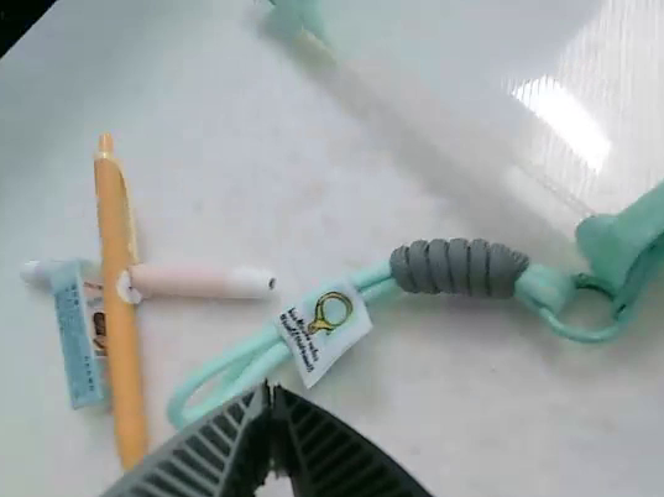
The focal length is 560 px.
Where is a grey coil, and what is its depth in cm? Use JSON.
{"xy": [456, 266], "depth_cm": 14.2}
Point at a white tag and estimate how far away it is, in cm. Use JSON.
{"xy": [324, 328], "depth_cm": 15.1}
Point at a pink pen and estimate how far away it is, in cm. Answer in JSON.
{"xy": [200, 281], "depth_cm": 19.4}
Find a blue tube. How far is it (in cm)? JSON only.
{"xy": [73, 334], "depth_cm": 19.8}
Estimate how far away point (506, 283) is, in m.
0.141
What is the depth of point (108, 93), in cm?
28.3
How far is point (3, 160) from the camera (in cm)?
30.5
